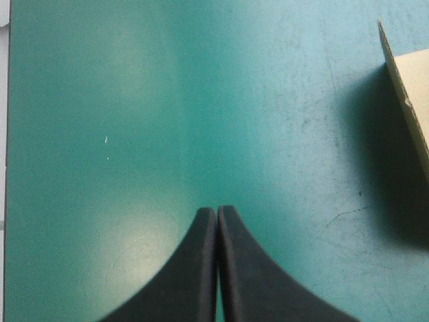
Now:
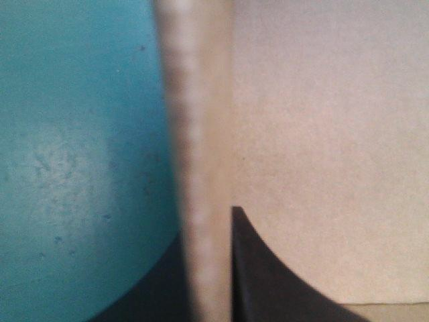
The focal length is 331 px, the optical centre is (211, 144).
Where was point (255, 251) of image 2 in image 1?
on the gripper
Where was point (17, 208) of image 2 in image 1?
[330, 171]
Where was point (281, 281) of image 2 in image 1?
on the gripper
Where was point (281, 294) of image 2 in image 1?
on the gripper
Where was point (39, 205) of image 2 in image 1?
[344, 169]
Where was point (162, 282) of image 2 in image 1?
on the gripper
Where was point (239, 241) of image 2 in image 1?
on the gripper
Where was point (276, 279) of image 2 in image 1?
on the gripper
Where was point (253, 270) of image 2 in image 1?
on the gripper
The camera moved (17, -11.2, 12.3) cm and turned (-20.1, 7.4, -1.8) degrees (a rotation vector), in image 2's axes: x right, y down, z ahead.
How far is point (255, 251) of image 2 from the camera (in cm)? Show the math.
Match in image 1: it moves with the camera, so can't triangulate
Depth by eye ≈ 8.6 cm
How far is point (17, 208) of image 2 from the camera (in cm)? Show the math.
Match in image 1: (330, 171)
Lens distortion: small
Corrected for the turn = (330, 171) rotated by (20.1, -7.4, 1.8) degrees = (287, 57)
Shift in x = 287 - 17 = 270 px
Pixels from centre = 287 - 211 = 76 px
Depth = (focal length × move right - pixels from centre × move ahead) / shift = (331 × 17 - 76 × 12.3) / 270 = (5627 - 934.8) / 270 = 4692.2 / 270 = 17.4 cm
